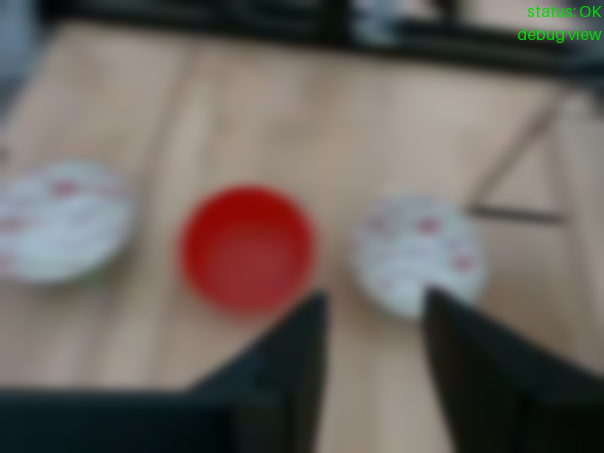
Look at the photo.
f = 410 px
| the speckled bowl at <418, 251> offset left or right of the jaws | 7.4 centimetres to the right. |
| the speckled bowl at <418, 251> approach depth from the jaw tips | 28.4 centimetres. |
